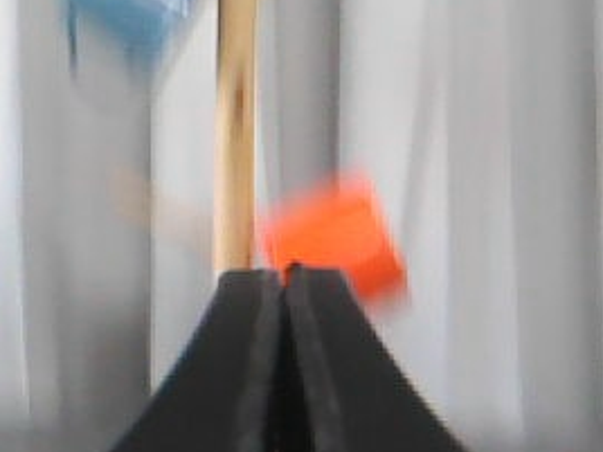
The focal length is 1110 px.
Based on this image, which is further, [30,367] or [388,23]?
[30,367]

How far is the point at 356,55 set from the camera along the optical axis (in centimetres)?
75.5

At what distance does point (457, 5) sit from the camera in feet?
2.395

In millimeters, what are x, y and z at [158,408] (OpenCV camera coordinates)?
(-11, 14, 86)

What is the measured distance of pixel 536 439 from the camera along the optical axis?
29.44 inches

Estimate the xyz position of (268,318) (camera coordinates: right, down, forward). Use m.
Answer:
(-0.003, 0.008, 0.101)

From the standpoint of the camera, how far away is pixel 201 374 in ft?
0.299

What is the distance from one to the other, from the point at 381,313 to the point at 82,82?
0.271 meters

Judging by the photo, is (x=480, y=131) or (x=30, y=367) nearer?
(x=480, y=131)

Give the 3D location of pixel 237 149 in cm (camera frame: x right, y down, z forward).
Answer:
(-3.6, -4.2, 61.2)

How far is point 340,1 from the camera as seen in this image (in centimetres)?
76.4

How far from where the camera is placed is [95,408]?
2.656 feet

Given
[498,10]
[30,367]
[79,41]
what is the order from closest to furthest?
[79,41], [498,10], [30,367]

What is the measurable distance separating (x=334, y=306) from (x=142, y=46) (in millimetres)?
499

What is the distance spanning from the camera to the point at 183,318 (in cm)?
80.6

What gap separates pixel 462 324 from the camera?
0.772 m

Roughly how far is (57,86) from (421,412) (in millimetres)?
742

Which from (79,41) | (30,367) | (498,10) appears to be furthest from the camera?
(30,367)

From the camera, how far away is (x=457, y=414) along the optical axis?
30.83 inches

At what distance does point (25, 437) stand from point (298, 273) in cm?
66.8

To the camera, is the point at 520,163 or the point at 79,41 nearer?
the point at 79,41

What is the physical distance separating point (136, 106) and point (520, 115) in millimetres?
275

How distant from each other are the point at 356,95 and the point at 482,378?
0.211 metres
